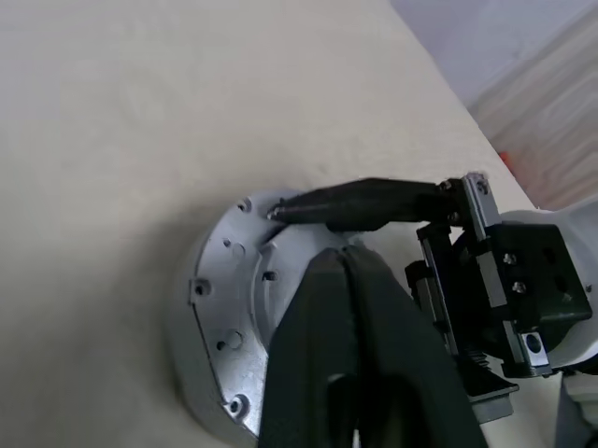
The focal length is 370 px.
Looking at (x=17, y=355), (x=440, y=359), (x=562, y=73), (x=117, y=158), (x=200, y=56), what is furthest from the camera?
(x=562, y=73)

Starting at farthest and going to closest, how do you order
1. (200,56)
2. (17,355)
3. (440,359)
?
(200,56) > (17,355) > (440,359)

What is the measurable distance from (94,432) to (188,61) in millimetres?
194

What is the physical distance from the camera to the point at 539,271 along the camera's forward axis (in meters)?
0.130

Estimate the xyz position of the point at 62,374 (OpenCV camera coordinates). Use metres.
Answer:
(-0.076, 0.047, 0.115)

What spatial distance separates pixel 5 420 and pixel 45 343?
0.073ft

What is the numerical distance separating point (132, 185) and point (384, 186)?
4.17 inches

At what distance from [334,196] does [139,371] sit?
9.6 cm

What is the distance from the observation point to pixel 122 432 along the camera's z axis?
117mm

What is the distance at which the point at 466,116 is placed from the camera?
0.526 meters

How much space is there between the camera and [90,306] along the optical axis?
0.421 feet

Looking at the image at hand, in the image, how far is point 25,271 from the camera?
122 mm

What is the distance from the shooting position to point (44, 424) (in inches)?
4.22

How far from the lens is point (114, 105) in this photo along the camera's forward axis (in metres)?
0.171

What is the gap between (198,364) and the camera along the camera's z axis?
0.116m

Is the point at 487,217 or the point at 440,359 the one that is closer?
the point at 440,359

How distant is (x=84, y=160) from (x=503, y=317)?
0.563ft

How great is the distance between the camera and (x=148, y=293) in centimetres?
14.1

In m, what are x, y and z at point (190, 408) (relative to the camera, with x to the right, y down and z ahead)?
(-0.039, 0.064, 0.128)

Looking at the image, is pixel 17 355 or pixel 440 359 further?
pixel 17 355

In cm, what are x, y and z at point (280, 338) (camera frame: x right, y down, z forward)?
(-0.3, 2.0, 6.5)

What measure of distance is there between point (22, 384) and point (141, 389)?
0.034 meters
